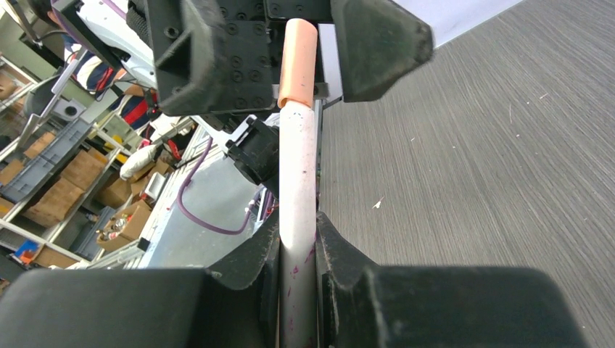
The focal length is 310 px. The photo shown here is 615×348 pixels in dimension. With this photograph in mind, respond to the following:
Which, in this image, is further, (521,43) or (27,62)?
(27,62)

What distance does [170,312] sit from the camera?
32 millimetres

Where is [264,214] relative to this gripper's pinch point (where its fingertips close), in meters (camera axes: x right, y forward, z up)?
(-0.070, 0.435, -0.051)

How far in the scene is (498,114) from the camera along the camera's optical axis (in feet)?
1.342

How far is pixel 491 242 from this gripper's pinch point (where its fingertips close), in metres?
0.258

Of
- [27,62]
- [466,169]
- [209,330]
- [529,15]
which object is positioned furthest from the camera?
[27,62]

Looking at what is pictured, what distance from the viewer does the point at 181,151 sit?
1226 millimetres

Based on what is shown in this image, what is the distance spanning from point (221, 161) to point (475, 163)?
64.9cm

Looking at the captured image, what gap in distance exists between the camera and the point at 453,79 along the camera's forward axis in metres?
0.509

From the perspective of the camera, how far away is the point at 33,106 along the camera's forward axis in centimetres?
58.1

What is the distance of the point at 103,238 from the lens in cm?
284.1

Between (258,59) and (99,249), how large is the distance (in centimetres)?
385.8

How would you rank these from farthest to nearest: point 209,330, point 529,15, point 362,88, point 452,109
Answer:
point 529,15, point 452,109, point 362,88, point 209,330

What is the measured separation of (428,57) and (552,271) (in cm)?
25.8

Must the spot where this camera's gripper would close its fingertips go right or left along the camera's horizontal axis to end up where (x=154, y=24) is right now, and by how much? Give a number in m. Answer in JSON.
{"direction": "left", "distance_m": 0.068}

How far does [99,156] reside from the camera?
3794mm

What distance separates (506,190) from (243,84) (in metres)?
0.312

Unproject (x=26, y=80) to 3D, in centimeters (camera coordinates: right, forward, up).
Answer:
(-314.6, 352.1, 111.0)

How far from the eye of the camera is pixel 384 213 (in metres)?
0.419

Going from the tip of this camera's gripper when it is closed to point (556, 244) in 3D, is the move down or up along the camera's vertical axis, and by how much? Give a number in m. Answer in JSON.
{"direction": "down", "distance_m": 0.042}

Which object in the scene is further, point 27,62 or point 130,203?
point 27,62

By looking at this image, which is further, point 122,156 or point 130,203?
point 122,156

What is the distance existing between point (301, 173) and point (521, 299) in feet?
0.245

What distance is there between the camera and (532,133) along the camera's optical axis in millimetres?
364

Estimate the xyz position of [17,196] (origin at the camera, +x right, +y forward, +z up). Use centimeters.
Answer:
(-268.0, 290.0, -17.0)

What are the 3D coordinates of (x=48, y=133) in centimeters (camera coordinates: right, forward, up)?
(-269.6, 328.2, 46.8)

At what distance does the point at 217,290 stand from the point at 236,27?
0.524 ft
